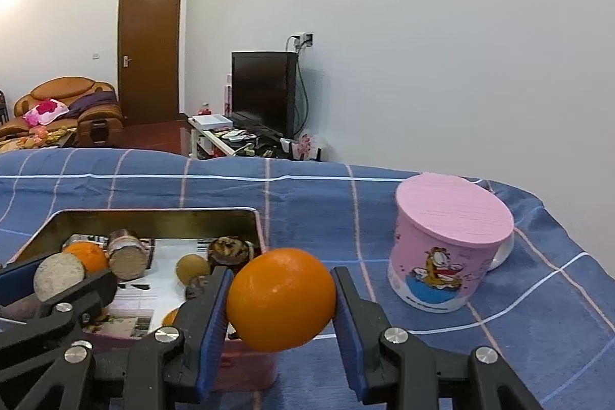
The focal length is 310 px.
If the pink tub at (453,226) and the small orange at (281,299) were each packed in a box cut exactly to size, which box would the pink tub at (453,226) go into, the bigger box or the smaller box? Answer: The bigger box.
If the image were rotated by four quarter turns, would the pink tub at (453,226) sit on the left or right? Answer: Right.
